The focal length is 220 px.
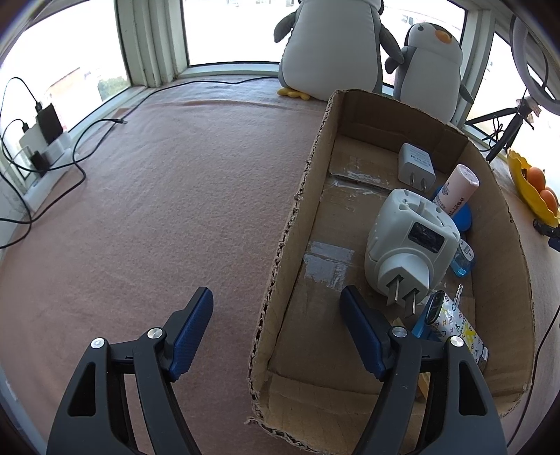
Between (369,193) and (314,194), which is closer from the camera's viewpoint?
(314,194)

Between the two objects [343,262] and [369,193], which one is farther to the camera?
[369,193]

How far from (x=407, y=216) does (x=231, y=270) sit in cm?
11.0

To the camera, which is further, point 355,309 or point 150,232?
point 150,232

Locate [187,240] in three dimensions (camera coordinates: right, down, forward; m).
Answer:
(-0.065, 0.006, 0.150)

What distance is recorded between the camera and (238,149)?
212mm

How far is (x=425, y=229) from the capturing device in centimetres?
8.8

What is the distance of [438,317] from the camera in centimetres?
7.9

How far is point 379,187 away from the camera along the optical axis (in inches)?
6.94

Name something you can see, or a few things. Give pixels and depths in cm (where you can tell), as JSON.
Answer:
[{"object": "cardboard box", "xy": [291, 224], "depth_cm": 8.3}, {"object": "power strip", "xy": [43, 182]}, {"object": "blue lid", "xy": [462, 217]}, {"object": "small white charger", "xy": [415, 166], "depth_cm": 15.9}, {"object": "large white plug adapter", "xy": [410, 245], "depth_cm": 9.4}, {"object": "small blue bottle", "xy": [464, 261]}]

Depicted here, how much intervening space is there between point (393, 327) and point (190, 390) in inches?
4.46

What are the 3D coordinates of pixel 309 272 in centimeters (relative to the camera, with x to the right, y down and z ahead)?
(2.1, 2.5, 13.4)

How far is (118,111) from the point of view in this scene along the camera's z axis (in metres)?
0.309

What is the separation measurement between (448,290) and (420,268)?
2.88 inches

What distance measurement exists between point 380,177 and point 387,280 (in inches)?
4.86

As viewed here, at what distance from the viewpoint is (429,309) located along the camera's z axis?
0.291ft

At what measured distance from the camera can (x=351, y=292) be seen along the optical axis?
4.18 inches

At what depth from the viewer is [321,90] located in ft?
0.922
